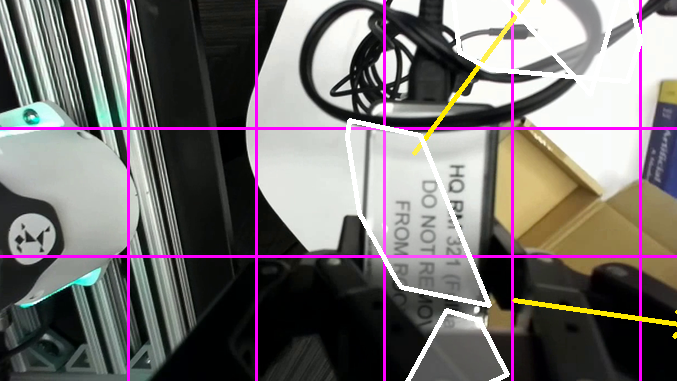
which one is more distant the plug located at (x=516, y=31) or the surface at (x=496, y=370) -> The plug located at (x=516, y=31).
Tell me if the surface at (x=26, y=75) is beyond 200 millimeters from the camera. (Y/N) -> Y.
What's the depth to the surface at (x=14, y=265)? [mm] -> 279 millimeters.
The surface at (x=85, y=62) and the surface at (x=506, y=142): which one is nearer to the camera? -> The surface at (x=85, y=62).
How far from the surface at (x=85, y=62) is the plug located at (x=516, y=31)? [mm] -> 426 millimeters.
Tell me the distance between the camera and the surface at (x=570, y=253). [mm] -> 400 millimeters.
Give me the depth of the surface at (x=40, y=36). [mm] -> 365 millimeters.
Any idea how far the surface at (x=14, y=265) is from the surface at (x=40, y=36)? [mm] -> 213 millimeters.
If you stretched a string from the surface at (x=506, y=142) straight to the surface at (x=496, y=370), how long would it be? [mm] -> 417 millimeters.
